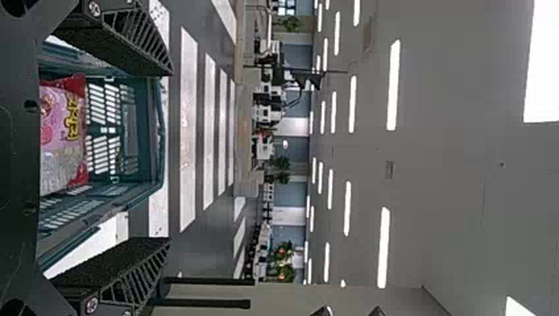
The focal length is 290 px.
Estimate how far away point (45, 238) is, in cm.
26.7
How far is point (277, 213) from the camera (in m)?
14.220
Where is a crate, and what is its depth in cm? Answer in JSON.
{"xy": [124, 141], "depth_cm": 49.6}
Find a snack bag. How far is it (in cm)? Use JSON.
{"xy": [65, 174], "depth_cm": 41.5}
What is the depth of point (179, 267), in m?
3.223
